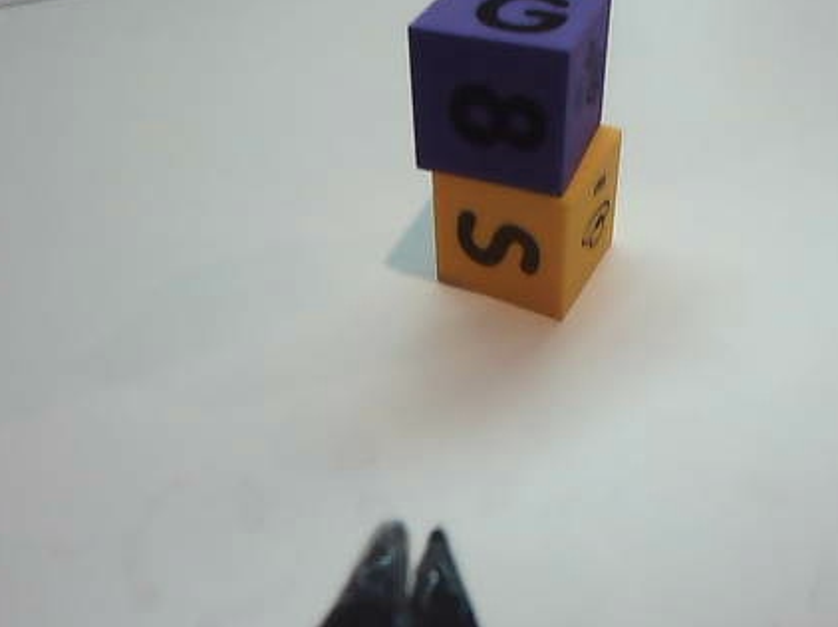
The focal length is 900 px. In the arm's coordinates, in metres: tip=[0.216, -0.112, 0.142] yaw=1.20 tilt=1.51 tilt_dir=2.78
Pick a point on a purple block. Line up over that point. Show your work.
Purple block: pixel (507, 78)
Spot straight below the gripper: below the image
Gap right in the image ~ 0.007 m
Gap up in the image ~ 0.188 m
Image right, in the arm's axes = (cos(yaw), sin(yaw)) = (cos(1.20), sin(1.20)) = (0.362, 0.932)
Image up, in the arm's axes = (-sin(yaw), cos(yaw)) = (-0.932, 0.362)
Move = gap right * image right + gap up * image up = 0.007 * (0.362, 0.932) + 0.188 * (-0.932, 0.362) = (-0.173, 0.075) m
Target = tip + move = (0.216, -0.112) + (-0.173, 0.075) = (0.043, -0.037) m
Length of the move = sqrt((-0.173)**2 + 0.075**2) = 0.189 m
Lined up already (within 0.02 m)? 0.189 >= 0.02, so no
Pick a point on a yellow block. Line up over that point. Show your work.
Yellow block: pixel (529, 225)
Spot straight below the gripper: below the image
Gap right in the image ~ 0.014 m
Gap up in the image ~ 0.189 m
Image right, in the arm's axes = (cos(yaw), sin(yaw)) = (cos(1.20), sin(1.20)) = (0.362, 0.932)
Image up, in the arm's axes = (-sin(yaw), cos(yaw)) = (-0.932, 0.362)
Move = gap right * image right + gap up * image up = 0.014 * (0.362, 0.932) + 0.189 * (-0.932, 0.362) = (-0.171, 0.081) m
Target = tip + move = (0.216, -0.112) + (-0.171, 0.081) = (0.045, -0.031) m
Length of the move = sqrt((-0.171)**2 + 0.081**2) = 0.189 m
Lined up already (within 0.02 m)? 0.189 >= 0.02, so no
